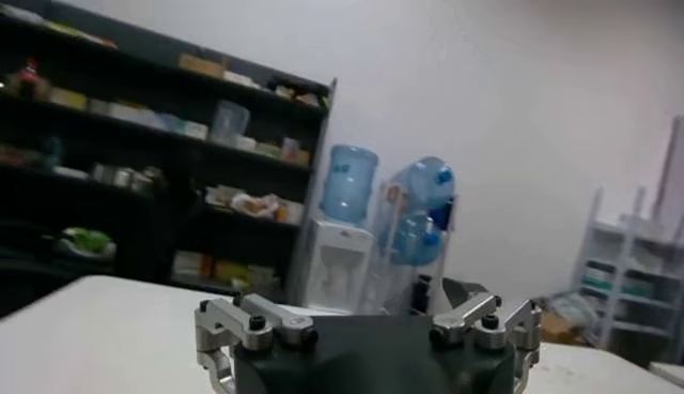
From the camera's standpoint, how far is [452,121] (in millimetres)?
2303

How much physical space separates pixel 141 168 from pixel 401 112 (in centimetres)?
152.5

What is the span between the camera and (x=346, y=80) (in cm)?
211.9

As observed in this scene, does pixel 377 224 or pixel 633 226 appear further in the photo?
pixel 633 226

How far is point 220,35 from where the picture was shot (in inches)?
76.21

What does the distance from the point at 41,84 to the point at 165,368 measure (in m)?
1.83

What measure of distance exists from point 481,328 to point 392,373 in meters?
0.05

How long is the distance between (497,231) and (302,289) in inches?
57.40

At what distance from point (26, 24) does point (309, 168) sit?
139.1 centimetres

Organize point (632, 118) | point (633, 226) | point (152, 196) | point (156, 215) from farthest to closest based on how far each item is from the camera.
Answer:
point (632, 118) → point (633, 226) → point (152, 196) → point (156, 215)

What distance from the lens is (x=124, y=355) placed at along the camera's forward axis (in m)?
0.40

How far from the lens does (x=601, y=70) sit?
8.400ft

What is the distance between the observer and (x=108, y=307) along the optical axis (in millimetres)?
511

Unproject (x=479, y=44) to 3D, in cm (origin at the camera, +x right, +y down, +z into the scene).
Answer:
(88.8, -102.9, 231.0)

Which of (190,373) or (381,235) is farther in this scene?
(381,235)

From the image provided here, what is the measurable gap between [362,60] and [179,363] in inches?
80.09

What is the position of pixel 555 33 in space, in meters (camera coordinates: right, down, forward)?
(1.477, -1.168, 2.444)

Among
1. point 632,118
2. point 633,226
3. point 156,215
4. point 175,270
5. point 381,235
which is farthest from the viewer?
point 632,118

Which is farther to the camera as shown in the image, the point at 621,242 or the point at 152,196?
the point at 621,242

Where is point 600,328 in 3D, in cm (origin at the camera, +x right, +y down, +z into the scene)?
(171.5, 85.8, 233.7)

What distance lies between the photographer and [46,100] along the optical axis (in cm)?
161.7

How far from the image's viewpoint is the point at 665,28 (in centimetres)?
267.6

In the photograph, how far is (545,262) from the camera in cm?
256.0
